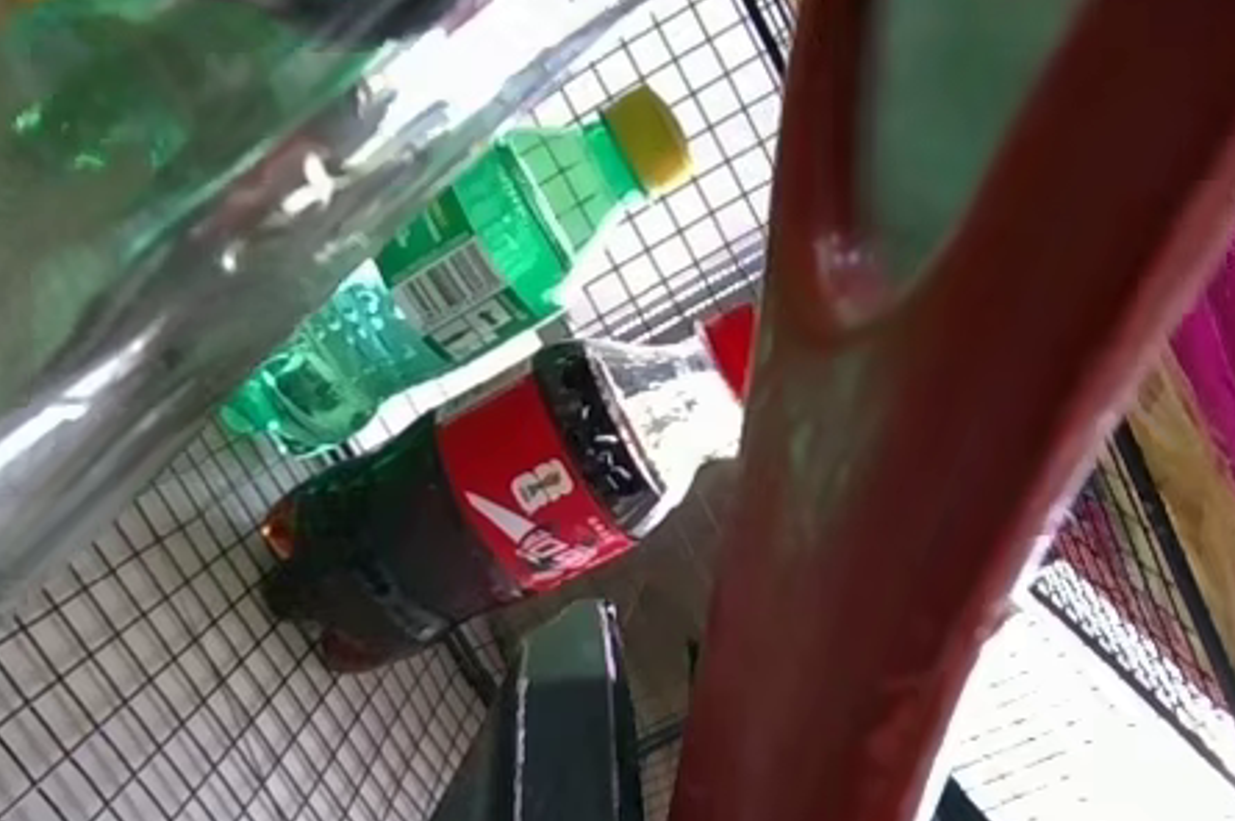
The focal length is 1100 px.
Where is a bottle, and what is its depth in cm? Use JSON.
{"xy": [520, 486], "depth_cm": 27.8}
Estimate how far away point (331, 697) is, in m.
0.316
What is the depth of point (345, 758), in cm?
30.8
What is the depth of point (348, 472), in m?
0.305
